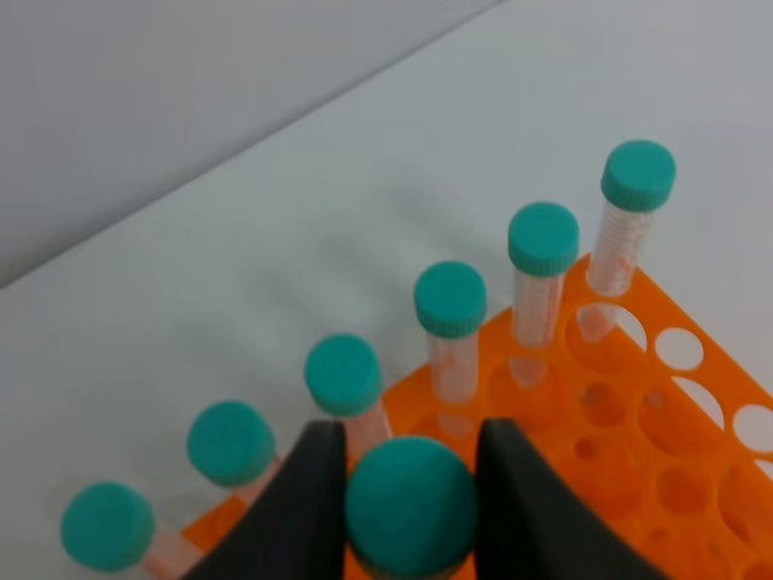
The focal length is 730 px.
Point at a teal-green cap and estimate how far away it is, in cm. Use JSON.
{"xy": [410, 506], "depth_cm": 10.7}
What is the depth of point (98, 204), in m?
0.374
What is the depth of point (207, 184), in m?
0.387
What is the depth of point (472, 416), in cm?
25.0
